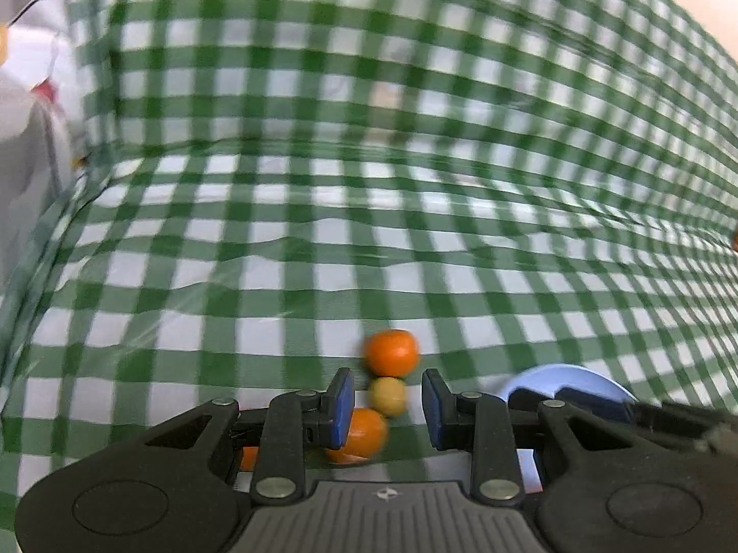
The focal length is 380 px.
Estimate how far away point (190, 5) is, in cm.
28.2
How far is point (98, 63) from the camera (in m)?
0.26
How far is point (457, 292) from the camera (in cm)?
34.9
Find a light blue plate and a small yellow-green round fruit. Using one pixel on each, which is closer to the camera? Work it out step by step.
Light blue plate: pixel (549, 378), depth ~ 28.5 cm
Small yellow-green round fruit: pixel (387, 392), depth ~ 25.3 cm
Comparison: 25.3 < 28.5
Closer to the camera: small yellow-green round fruit
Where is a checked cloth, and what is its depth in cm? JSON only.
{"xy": [503, 155], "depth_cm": 50.6}
